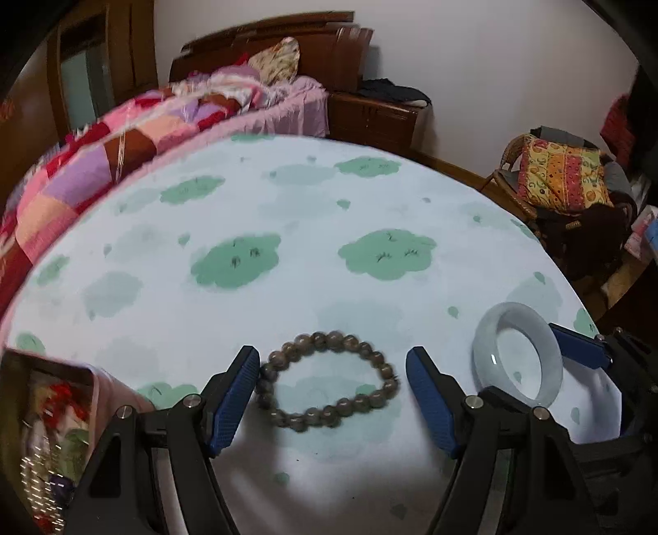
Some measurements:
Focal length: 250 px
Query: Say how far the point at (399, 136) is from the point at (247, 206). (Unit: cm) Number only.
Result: 129.8
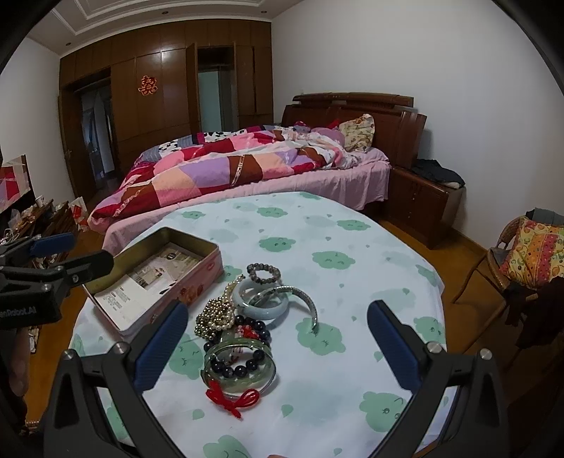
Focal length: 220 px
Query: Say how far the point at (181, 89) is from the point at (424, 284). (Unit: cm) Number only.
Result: 359.4
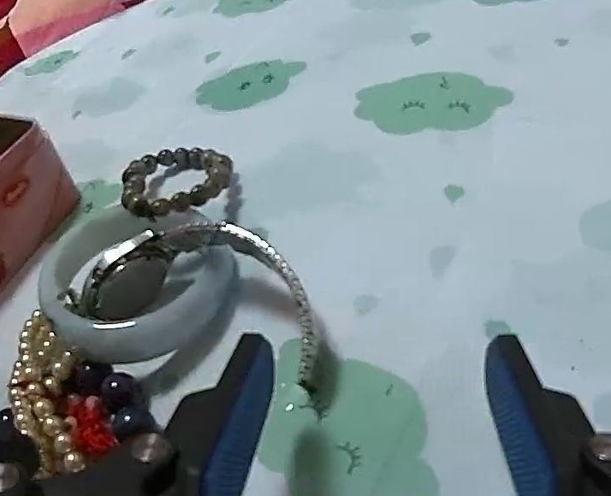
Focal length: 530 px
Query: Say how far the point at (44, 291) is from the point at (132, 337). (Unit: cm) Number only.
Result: 4.1
